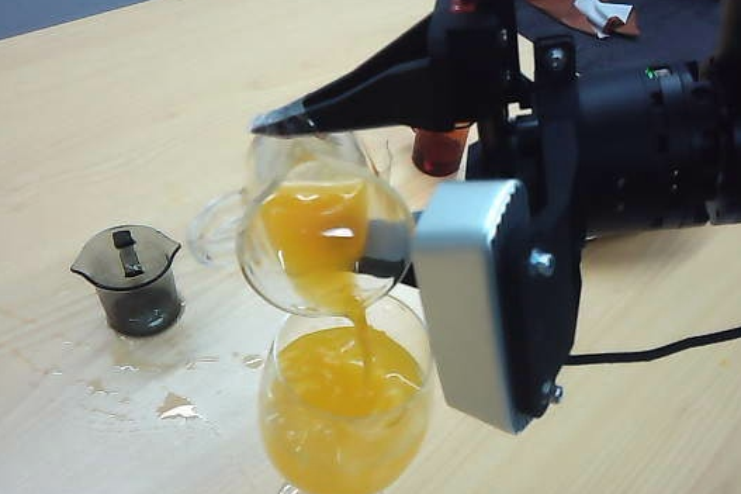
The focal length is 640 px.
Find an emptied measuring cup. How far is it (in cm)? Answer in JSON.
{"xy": [127, 259], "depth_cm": 46.8}
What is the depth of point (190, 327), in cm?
48.3
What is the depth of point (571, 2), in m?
2.62
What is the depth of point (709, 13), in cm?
276.8
